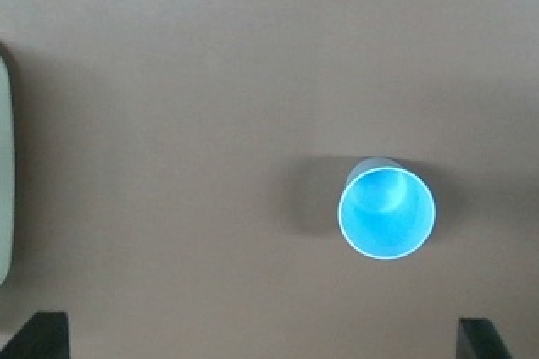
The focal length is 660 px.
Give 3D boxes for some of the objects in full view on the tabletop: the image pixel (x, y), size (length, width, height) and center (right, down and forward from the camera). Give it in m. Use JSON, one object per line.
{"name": "blue plastic cup", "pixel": [387, 210], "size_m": [0.078, 0.075, 0.067], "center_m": [0.098, 0.022, 0.578]}

